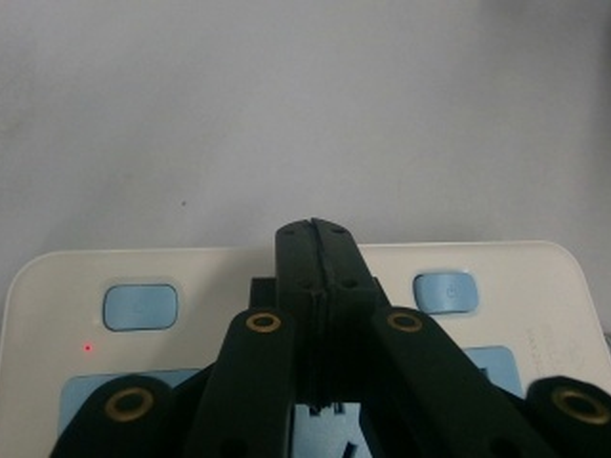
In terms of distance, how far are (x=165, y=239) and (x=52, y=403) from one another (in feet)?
0.201

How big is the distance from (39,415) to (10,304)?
2.8 cm

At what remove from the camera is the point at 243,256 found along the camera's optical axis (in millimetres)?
114

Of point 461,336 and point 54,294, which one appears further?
point 461,336

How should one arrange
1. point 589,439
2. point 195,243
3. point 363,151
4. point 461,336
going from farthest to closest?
point 363,151
point 195,243
point 461,336
point 589,439

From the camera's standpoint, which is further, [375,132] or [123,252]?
[375,132]

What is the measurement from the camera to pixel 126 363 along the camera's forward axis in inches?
3.86

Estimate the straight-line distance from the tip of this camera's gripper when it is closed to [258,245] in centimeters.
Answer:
3.7

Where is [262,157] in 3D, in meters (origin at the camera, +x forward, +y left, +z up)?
(0.158, 0.017, 0.027)

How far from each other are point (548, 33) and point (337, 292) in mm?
215

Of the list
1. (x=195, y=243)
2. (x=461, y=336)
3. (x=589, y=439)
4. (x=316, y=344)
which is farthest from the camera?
(x=195, y=243)

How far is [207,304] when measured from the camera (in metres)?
0.107

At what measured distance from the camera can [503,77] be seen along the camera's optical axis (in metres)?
0.201

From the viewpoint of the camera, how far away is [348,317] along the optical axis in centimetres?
7.7

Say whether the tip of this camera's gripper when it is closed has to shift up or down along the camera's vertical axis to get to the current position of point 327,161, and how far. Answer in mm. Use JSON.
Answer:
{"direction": "up", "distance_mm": 34}

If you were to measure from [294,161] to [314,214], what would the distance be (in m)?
0.023

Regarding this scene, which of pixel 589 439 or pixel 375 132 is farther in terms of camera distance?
pixel 375 132

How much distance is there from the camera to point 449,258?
12.9 centimetres

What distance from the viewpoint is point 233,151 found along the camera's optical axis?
0.513 feet

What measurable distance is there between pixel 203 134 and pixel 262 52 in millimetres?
48

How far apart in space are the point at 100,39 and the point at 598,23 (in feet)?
0.814

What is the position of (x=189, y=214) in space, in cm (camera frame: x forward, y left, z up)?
(14.4, 4.1, 0.5)

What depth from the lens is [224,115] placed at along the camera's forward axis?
16.1 cm

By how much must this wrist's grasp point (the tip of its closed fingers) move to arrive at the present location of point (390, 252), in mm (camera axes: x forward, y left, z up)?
(11, -25, 0)

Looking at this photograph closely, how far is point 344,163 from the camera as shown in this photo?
16.6cm

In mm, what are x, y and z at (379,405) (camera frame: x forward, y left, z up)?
(70, -12, -29)

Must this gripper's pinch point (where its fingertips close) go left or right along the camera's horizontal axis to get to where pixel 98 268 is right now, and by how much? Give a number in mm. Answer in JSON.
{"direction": "left", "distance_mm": 54}
